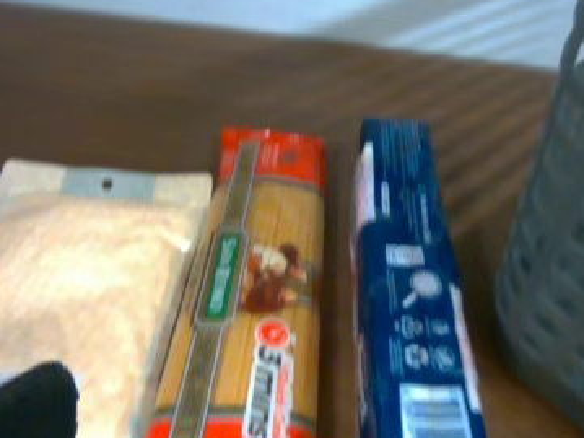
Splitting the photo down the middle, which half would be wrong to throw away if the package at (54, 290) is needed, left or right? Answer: Left.
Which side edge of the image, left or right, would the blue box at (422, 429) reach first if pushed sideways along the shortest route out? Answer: Right.
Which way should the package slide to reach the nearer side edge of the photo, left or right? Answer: Left.
